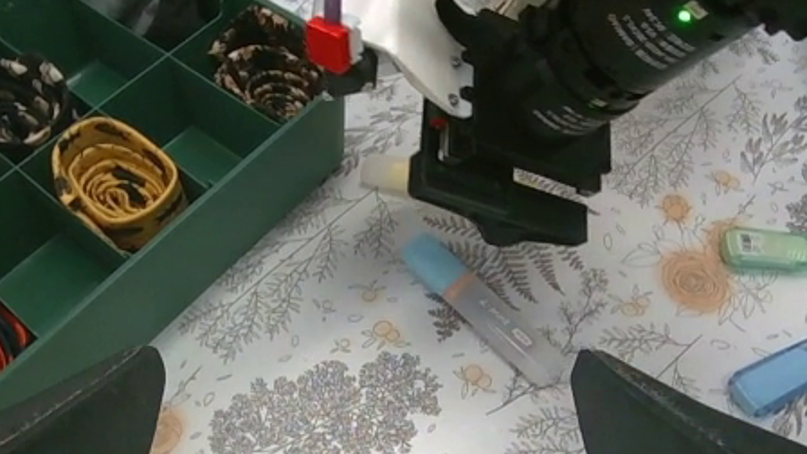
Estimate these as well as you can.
With 12 o'clock as straight ahead, which is closer to the direction of the blue highlighter at (777, 381) for a viewer at the camera looking where it looks: 9 o'clock or 3 o'clock?
3 o'clock

Once the picture is rotated 180 degrees, which would have the larger top-origin y pixel value, the blue highlighter at (777, 381) or the green highlighter at (744, 247)?
The green highlighter

Suppose the green highlighter at (744, 247) gets nudged to the right in the picture; would it end up more centred?
No

